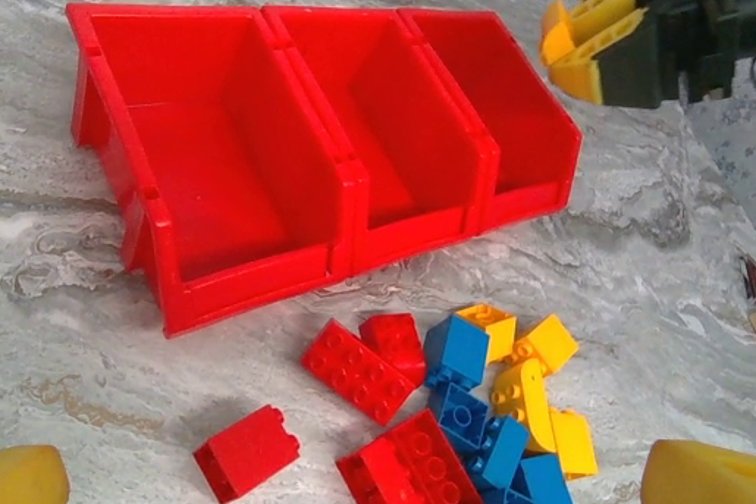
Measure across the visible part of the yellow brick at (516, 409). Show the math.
Actual span ≈ 3.5 cm
Edge pixels: (494, 414), (546, 404)
Span in pixels = √((546 − 494)² + (414 − 404)²) = 53 px
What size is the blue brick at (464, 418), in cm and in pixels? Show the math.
Actual span ≈ 4.3 cm
Edge pixels: (445, 384), (480, 445)
Span in pixels = √((480 − 445)² + (445 − 384)²) = 70 px
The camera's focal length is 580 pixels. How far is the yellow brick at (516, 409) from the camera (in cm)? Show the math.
Distance = focal length × actual span ÷ span in pixels = 580 × 3.5 ÷ 53 = 38.3 cm
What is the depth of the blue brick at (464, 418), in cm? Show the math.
Distance = focal length × actual span ÷ span in pixels = 580 × 4.3 ÷ 70 = 35.6 cm
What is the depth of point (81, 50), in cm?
30.0
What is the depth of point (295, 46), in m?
0.41
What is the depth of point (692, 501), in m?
0.08
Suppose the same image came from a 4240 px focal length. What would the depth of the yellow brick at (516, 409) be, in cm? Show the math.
Distance = focal length × actual span ÷ span in pixels = 4240 × 3.5 ÷ 53 = 280.0 cm
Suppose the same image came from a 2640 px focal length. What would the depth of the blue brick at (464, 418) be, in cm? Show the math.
Distance = focal length × actual span ÷ span in pixels = 2640 × 4.3 ÷ 70 = 162.2 cm
